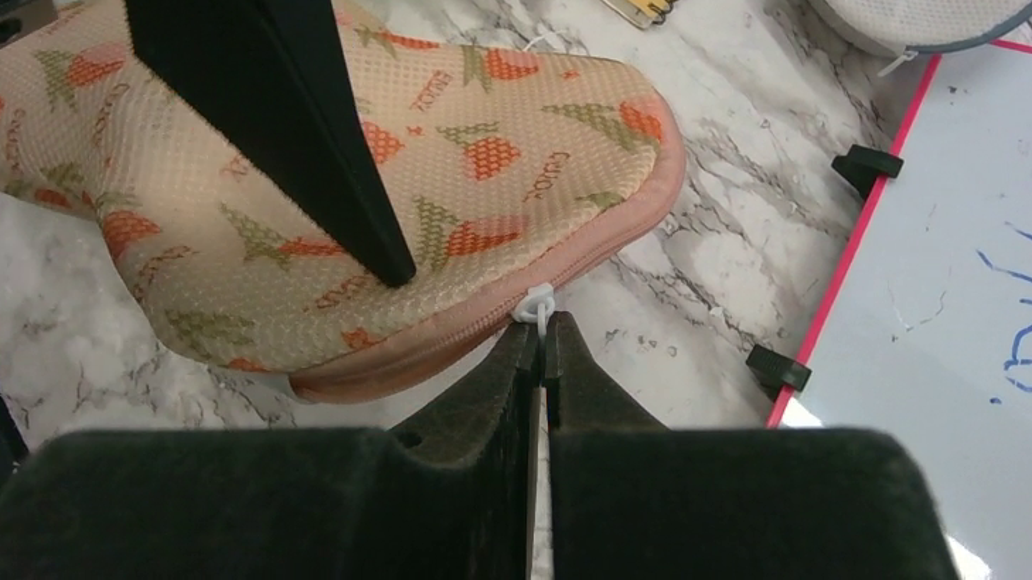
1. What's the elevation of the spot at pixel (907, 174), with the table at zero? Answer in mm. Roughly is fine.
40 millimetres
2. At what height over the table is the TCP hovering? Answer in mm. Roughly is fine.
171 millimetres
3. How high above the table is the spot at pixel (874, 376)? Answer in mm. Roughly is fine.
48 millimetres
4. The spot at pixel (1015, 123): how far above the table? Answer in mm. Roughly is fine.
62 millimetres
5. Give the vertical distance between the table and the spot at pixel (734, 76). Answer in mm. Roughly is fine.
0 millimetres
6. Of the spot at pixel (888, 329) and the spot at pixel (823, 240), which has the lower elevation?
The spot at pixel (823, 240)
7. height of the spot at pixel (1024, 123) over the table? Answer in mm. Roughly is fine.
65 millimetres
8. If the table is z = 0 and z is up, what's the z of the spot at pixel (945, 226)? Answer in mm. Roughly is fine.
53 millimetres
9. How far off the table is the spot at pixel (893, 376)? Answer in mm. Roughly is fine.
52 millimetres
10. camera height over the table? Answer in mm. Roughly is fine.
316 millimetres
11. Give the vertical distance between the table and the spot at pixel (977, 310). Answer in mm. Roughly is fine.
65 millimetres
